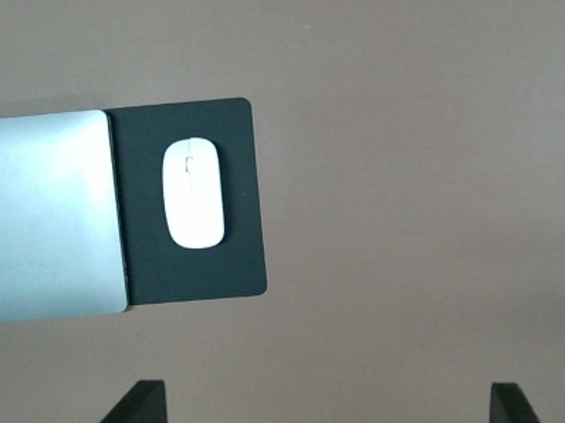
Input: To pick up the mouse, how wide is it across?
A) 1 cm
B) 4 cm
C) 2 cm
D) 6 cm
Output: D)
